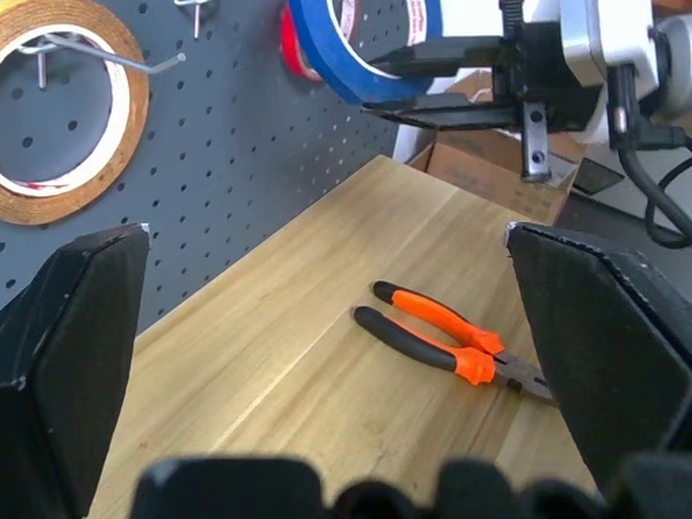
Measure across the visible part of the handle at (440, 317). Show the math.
Actual size: about 10.4 cm
Endpoints: (376, 282), (503, 351)
Apparent size = sqrt((503 - 376)^2 + (351 - 282)^2) = 145 px
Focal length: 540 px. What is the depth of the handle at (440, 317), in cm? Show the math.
Distance from the camera = focal length * actual size / apparent size = 540 * 10.4 / 145 = 38.7 cm
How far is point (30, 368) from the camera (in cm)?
6.2
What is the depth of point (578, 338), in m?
0.08
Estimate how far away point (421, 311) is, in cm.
40.7
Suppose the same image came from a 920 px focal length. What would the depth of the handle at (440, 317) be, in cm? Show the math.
Distance from the camera = focal length * actual size / apparent size = 920 * 10.4 / 145 = 66.0 cm
